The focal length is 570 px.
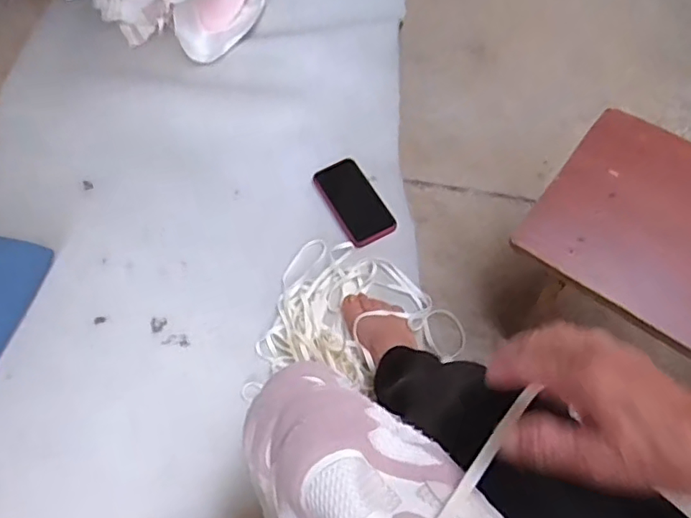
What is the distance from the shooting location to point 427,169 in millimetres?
1012

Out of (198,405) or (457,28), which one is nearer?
(198,405)

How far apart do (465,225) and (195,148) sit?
1.664 feet

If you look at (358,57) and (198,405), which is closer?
(198,405)

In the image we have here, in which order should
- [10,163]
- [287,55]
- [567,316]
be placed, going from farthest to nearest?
[287,55], [10,163], [567,316]

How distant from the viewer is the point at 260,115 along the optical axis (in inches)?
42.61

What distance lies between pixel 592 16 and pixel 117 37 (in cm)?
94.2

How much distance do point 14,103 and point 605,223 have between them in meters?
1.06

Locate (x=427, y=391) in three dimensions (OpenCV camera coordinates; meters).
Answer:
(0.078, 0.126, 0.544)

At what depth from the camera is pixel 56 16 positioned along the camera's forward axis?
3.893 feet

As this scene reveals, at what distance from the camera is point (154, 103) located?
110.1 centimetres

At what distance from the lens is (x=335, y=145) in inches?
40.57

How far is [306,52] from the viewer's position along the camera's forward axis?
45.07 inches

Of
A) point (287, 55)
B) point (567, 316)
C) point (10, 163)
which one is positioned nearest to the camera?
point (567, 316)

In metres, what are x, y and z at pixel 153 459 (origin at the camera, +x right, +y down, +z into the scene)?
(-0.265, 0.277, 0.789)

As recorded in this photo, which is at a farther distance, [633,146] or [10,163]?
[10,163]

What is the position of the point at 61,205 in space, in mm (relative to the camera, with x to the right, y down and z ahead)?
(-493, -93, 994)

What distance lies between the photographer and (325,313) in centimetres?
86.9

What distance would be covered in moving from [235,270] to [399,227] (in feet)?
0.90

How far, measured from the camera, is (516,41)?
3.621 ft

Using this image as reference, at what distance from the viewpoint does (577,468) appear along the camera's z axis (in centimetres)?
29.6

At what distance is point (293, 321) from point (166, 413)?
0.22 meters

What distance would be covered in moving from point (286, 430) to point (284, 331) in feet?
1.55
